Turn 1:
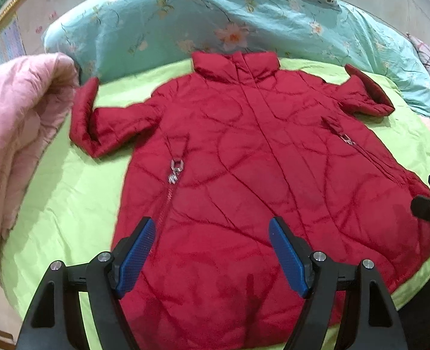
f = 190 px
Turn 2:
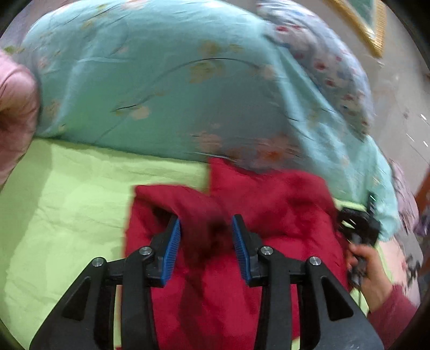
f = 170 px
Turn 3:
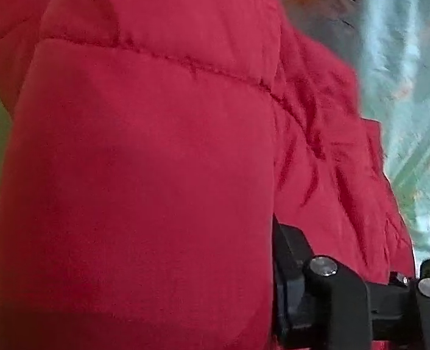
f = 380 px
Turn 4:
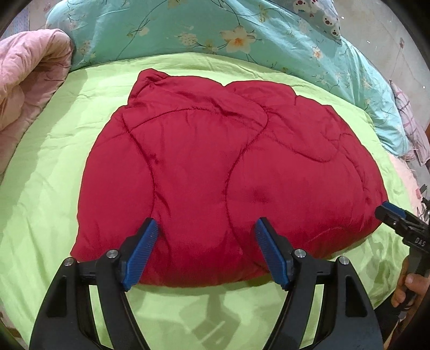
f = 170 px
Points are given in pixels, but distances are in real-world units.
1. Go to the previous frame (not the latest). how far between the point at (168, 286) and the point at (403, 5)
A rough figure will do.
48 centimeters.
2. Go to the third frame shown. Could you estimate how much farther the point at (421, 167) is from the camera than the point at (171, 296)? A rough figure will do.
79 centimeters.
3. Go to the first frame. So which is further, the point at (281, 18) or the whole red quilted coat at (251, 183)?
The point at (281, 18).
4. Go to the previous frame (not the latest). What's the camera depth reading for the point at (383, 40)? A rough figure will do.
44 centimeters.
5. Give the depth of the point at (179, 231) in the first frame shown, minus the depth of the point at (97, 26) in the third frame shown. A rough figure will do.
13 centimeters.
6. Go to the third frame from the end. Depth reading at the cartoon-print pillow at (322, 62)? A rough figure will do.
23 centimeters.
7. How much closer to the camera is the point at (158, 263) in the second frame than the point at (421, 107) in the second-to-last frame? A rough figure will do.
62 centimeters.
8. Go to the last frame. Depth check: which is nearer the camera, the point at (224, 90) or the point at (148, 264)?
The point at (148, 264).
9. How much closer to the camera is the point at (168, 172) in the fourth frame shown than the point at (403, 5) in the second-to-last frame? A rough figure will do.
28 centimeters.
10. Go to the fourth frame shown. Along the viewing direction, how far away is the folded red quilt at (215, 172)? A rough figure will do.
13 centimeters.
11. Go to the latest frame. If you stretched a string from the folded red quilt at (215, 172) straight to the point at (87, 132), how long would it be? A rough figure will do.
28 centimeters.
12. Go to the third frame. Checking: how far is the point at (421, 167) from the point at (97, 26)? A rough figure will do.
95 centimeters.
